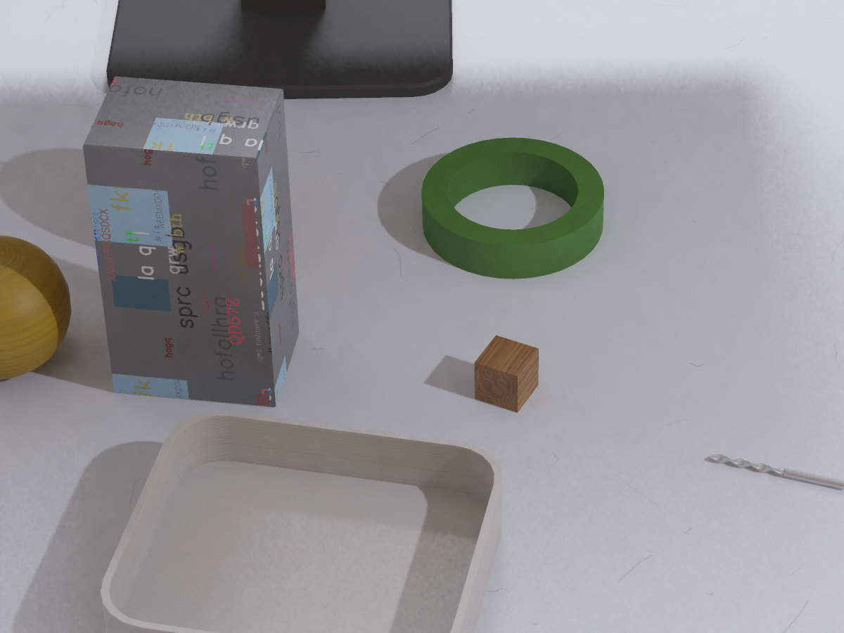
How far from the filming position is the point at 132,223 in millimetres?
1311

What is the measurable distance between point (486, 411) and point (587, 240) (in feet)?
0.487

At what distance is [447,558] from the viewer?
1.280 m

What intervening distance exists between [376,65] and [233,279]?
330 mm

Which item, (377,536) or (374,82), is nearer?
(377,536)

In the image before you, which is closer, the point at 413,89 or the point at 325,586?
the point at 325,586

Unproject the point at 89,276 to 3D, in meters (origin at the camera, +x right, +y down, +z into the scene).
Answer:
(-0.191, -0.023, 1.469)

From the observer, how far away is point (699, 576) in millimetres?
1271

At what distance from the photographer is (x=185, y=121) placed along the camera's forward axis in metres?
1.299

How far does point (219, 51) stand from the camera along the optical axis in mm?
1631

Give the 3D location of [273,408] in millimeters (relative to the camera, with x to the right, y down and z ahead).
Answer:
(-80, 50, 1376)

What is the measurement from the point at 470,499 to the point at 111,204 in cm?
23.8

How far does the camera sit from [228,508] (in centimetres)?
131.1

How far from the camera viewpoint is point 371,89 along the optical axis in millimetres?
1598

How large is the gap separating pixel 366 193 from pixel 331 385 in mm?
177

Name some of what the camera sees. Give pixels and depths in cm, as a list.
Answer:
- block [506, 373]: 135.6 cm

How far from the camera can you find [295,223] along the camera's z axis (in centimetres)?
150.4

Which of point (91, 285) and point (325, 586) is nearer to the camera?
point (325, 586)
